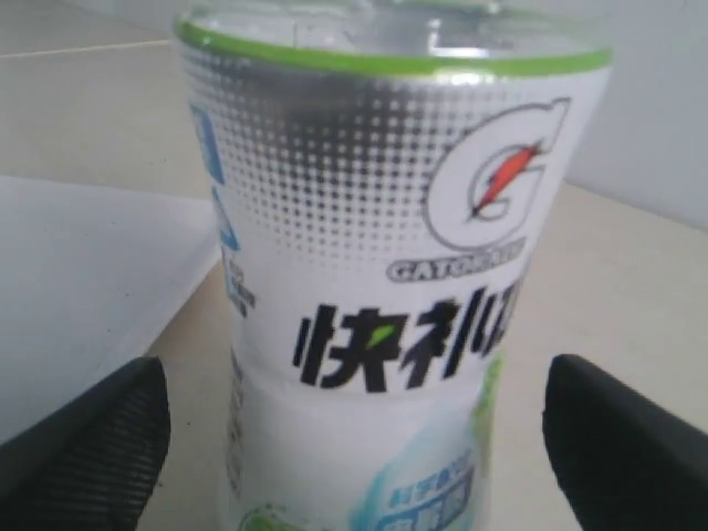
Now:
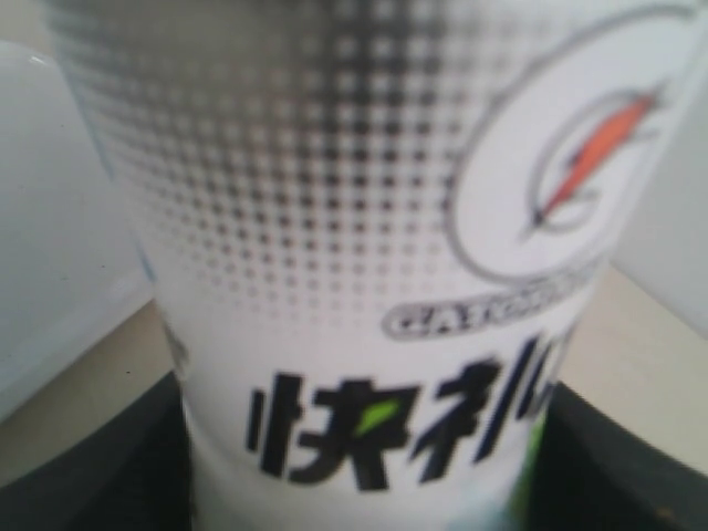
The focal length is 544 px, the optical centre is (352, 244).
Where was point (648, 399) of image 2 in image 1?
[624, 289]
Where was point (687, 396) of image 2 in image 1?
[663, 275]
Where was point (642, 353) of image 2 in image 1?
[613, 252]
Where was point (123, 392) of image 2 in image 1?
hidden
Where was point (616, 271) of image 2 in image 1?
[579, 189]
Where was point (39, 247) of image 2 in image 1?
[50, 334]
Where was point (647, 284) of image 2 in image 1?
[611, 191]
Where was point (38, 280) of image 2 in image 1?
[56, 359]
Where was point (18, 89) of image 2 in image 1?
out of view
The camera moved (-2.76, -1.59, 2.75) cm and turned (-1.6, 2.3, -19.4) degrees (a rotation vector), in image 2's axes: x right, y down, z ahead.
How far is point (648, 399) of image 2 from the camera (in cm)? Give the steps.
In image 1: (624, 289)
Lens distortion: small
With the camera's turn undone = (624, 289) rotated by (1.6, -2.3, 19.4) degrees = (570, 356)
Disparity in x = 570 - 648 = -78 px
Pixels from centre = 570 - 352 = 218 px
Depth = (focal length · move right - pixels from centre · move ahead) / disparity = (544 · (-2.76) - 218 · 2.75) / (-78) = (-1501.44 - 599.5) / (-78) = -2100.94 / (-78) = 26.9 cm
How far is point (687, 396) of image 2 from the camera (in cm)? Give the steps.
In image 1: (663, 275)
Lens distortion: small
With the camera's turn undone = (663, 275) rotated by (1.6, -2.3, 19.4) degrees = (609, 355)
Disparity in x = 609 - 687 = -78 px
Pixels from centre = 609 - 352 = 257 px
Depth = (focal length · move right - pixels from centre · move ahead) / disparity = (544 · (-2.76) - 257 · 2.75) / (-78) = (-1501.44 - 706.75) / (-78) = -2208.19 / (-78) = 28.3 cm
